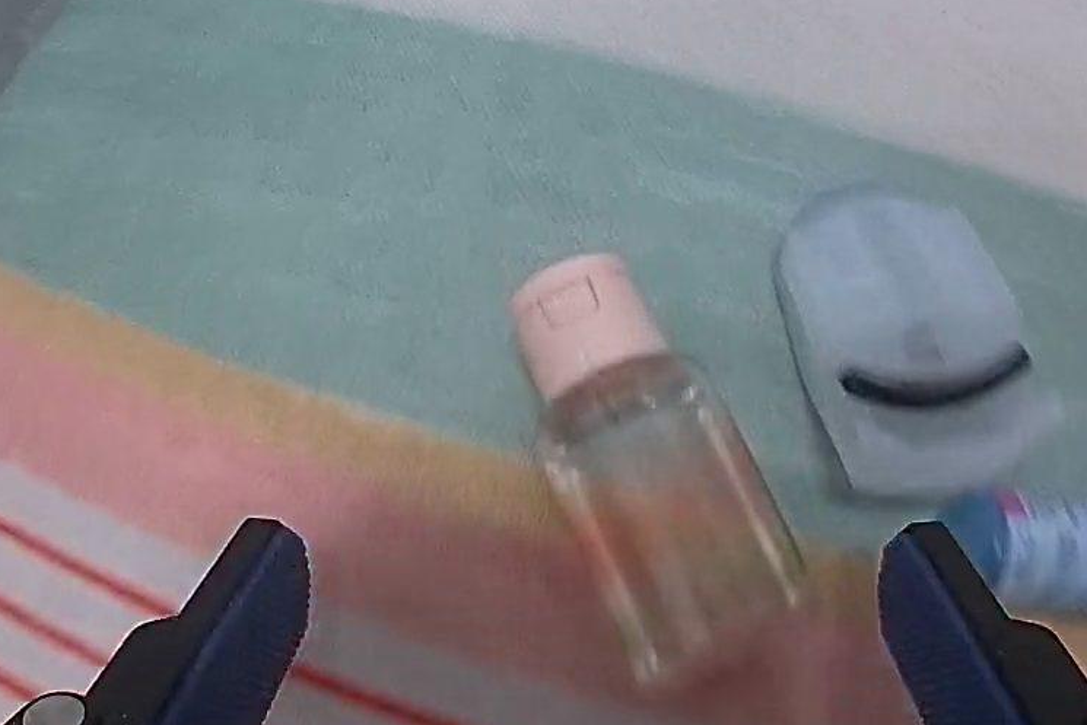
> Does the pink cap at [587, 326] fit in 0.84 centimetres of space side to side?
no
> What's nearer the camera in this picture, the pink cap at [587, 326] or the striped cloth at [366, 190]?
the pink cap
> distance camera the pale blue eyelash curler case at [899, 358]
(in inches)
5.2 inches
